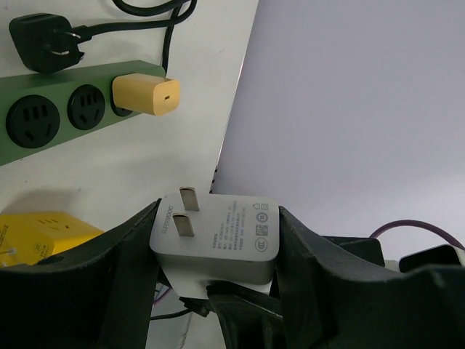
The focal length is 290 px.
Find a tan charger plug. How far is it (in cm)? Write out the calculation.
Pixel: (150, 94)
Endpoints: (112, 87), (179, 100)
Size in pixels = √((179 − 112)² + (100 − 87)²) = 68 px
True size ≈ 5.9 cm
Depth = focal length × true size / size in pixels = 290 × 5.9 / 68 = 25.2 cm
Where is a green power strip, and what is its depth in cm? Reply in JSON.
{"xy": [76, 107], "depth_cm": 21.7}
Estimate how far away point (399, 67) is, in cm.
58.8
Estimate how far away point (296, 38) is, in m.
0.64
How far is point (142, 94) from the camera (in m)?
0.23
